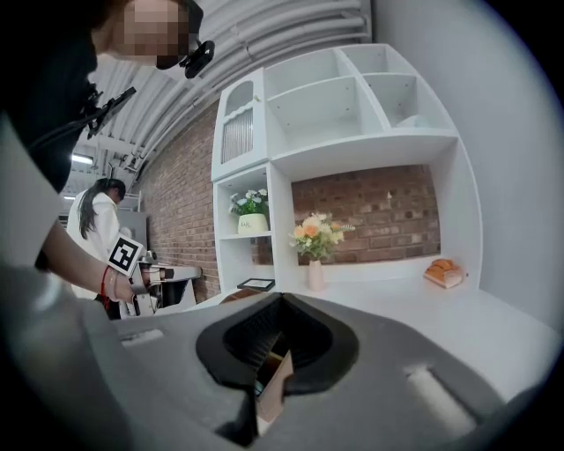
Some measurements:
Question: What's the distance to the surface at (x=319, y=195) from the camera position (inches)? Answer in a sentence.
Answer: The estimated depth of the surface at (x=319, y=195) from the camera is 26.7in.

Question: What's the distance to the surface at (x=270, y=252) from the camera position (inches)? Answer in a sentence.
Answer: The estimated depth of the surface at (x=270, y=252) from the camera is 31.0in.

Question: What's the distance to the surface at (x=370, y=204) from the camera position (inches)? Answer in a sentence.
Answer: The estimated depth of the surface at (x=370, y=204) from the camera is 23.0in.

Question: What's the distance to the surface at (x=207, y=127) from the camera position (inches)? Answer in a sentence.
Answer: The estimated depth of the surface at (x=207, y=127) from the camera is 42.9in.

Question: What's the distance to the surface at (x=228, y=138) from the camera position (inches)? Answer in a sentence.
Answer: The estimated depth of the surface at (x=228, y=138) from the camera is 20.4in.

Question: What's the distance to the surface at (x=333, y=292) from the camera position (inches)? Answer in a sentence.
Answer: The estimated depth of the surface at (x=333, y=292) from the camera is 18.1in.

